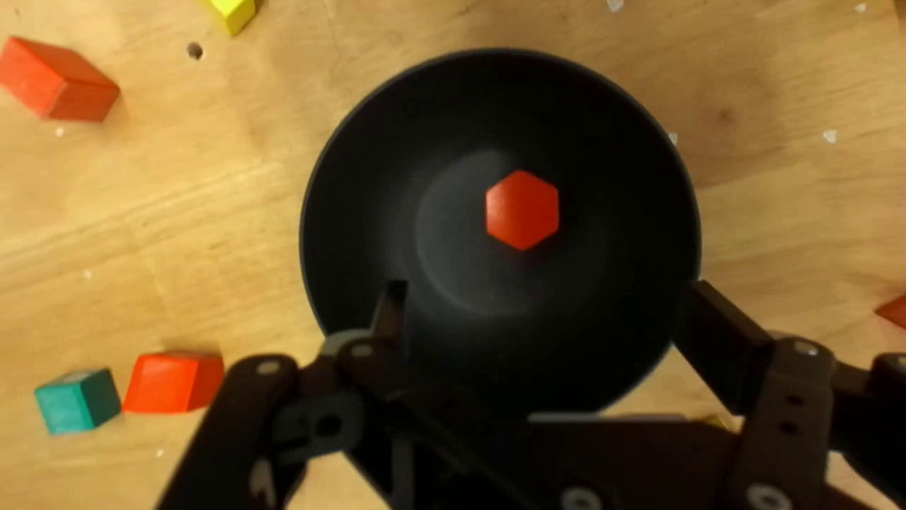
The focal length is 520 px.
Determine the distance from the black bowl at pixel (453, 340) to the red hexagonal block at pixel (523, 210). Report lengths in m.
0.086
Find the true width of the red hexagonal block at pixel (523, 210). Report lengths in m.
0.034
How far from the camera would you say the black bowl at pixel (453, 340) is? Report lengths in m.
0.286
